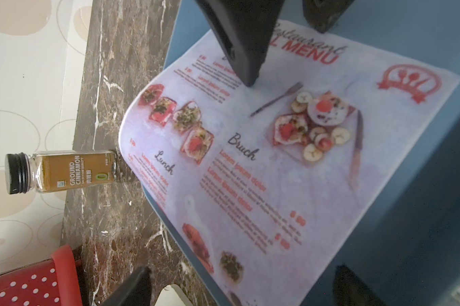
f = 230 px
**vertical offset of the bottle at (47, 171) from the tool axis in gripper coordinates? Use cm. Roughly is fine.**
Shift 5 cm down.

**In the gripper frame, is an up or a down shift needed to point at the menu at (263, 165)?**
It's up.

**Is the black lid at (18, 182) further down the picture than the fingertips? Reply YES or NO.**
NO.

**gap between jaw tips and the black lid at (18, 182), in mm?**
282 mm in a straight line.

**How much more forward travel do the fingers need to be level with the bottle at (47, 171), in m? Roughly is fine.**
Something like 0.16 m.

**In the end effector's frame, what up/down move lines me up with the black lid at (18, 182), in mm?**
It's 50 mm down in the gripper's frame.

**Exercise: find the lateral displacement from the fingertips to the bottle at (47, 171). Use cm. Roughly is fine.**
Approximately 22 cm left.

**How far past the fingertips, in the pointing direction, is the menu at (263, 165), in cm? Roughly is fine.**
About 2 cm.

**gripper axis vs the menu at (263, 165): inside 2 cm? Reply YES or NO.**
NO

